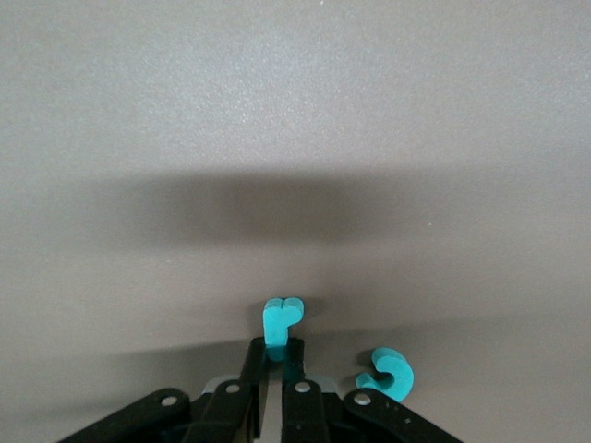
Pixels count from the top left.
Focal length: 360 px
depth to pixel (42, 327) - 15.0 cm
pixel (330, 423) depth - 10.6 cm
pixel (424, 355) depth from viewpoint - 16.4 cm
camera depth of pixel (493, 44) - 13.8 cm
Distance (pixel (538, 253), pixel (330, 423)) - 11.9 cm
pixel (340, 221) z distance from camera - 14.9 cm
